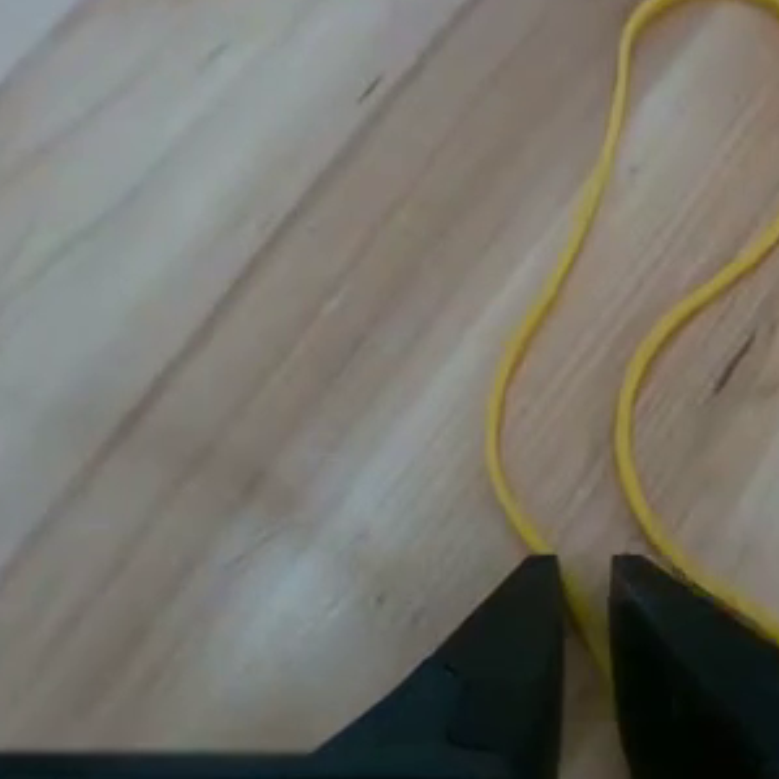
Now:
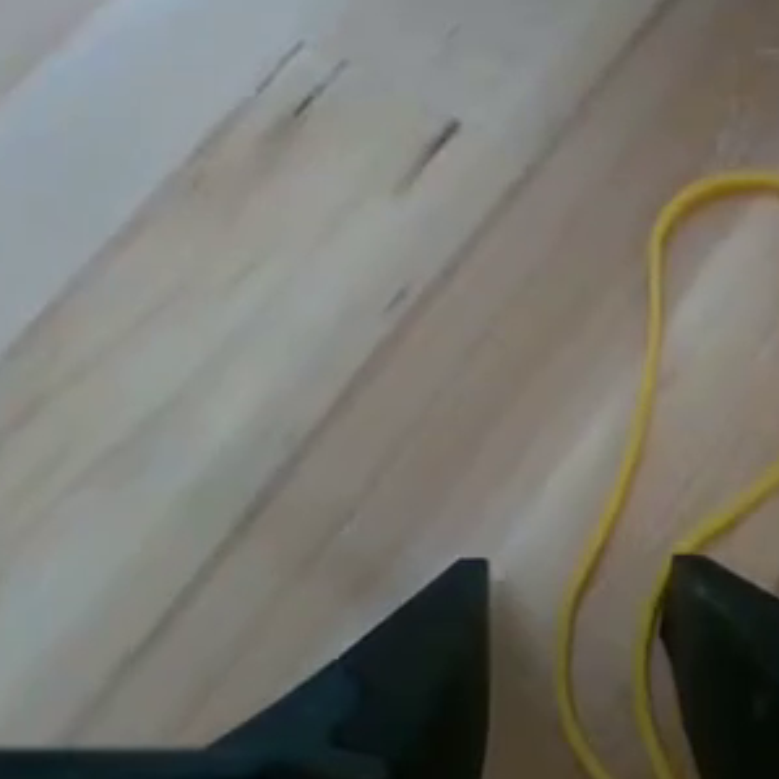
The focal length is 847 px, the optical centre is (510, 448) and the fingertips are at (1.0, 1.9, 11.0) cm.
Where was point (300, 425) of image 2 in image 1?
[277, 211]
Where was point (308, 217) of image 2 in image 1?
[276, 9]
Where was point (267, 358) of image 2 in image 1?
[237, 148]
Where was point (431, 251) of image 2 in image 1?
[408, 38]
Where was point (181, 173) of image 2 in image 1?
out of view
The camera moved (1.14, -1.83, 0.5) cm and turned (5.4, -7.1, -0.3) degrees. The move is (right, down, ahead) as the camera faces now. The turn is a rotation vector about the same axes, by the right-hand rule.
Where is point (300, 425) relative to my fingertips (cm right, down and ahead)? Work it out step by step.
Match in image 1: (277, 211)
Lens distortion: small
Corrected for the turn = (277, 211) rotated by (-5.4, 7.1, 0.3) degrees = (391, 299)
Shift in y = 299 - 425 = -126 px
Pixels from centre = 299 - 448 = -149 px
Depth = (focal length · move down - pixels from centre · move ahead) / shift = (847 · (-1.83) - (-149) · 0.5) / (-126) = (-1550.01 - (-74.5)) / (-126) = -1475.51 / (-126) = 11.7 cm
Right of the camera = (x - centre x) · depth / focal length = (300 - 510) · 11.7 / 847 = -2.9 cm
Down from the camera = (y - centre y) · depth / focal length = (425 - 448) · 11.7 / 847 = -0.3 cm
Offset = (right, down, depth) - fingertips = (-2.9, -0.3, 11.7) - (1.0, 1.9, 11.0) = (-3.9, -2.2, 0.7) cm
Between the fingers? no
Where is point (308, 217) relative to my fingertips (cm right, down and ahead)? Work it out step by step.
Match in image 1: (276, 9)
Lens distortion: small
Corrected for the turn = (276, 9) rotated by (-5.4, 7.1, 0.3) degrees = (395, 114)
Shift in y = 114 - 217 = -103 px
Pixels from centre = 114 - 448 = -334 px
Depth = (focal length · move down - pixels from centre · move ahead) / shift = (847 · (-1.83) - (-334) · 0.5) / (-103) = (-1550.01 - (-167)) / (-103) = -1383.01 / (-103) = 13.4 cm
Right of the camera = (x - centre x) · depth / focal length = (308 - 510) · 13.4 / 847 = -3.2 cm
Down from the camera = (y - centre y) · depth / focal length = (217 - 448) · 13.4 / 847 = -3.7 cm
Offset = (right, down, depth) - fingertips = (-3.2, -3.7, 13.4) - (1.0, 1.9, 11.0) = (-4.2, -5.6, 2.4) cm
Between the fingers? no
